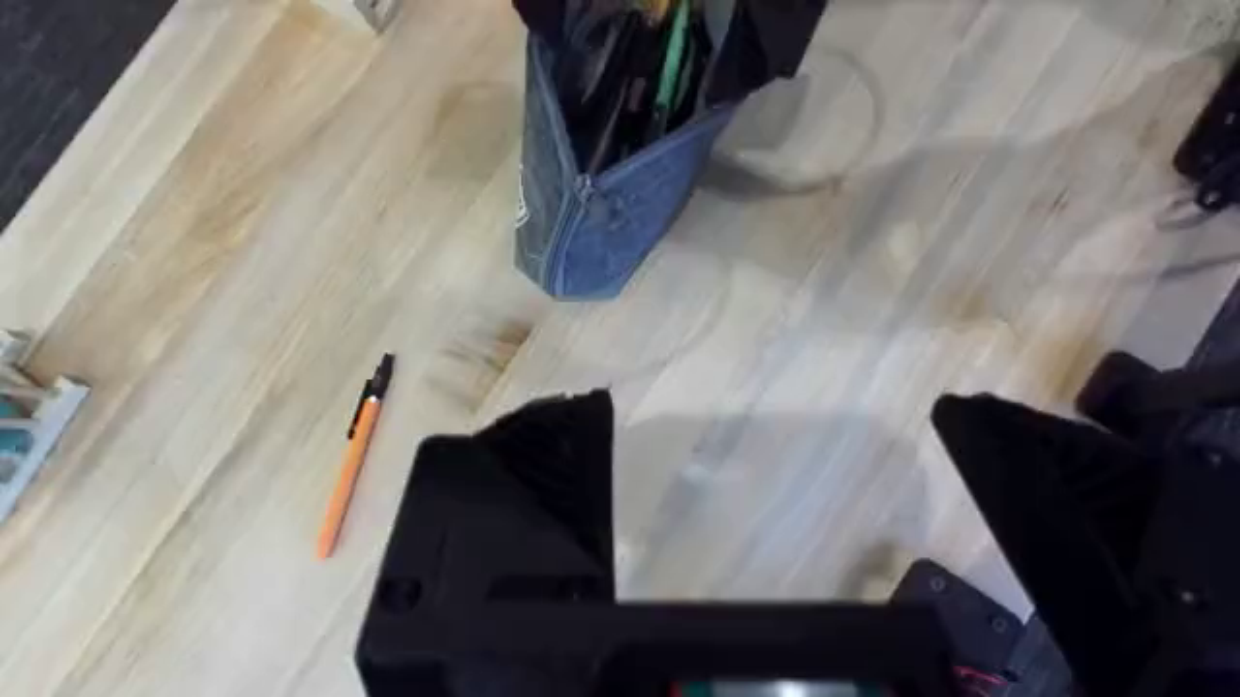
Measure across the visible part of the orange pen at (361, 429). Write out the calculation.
Actual size ≈ 14.3 cm
Edges: (320, 556), (386, 355)
Size in the image = √((386 − 320)² + (556 − 355)²) = 212 px
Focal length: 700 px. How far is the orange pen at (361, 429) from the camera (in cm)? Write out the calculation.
Depth = focal length × actual size ÷ size in the image = 700 × 14.3 ÷ 212 = 47.2 cm
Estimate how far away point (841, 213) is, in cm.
47.5
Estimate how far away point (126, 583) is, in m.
0.497
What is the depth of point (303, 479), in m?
0.493
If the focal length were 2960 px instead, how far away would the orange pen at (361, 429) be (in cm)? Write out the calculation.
Depth = focal length × actual size ÷ size in the image = 2960 × 14.3 ÷ 212 = 199.7 cm
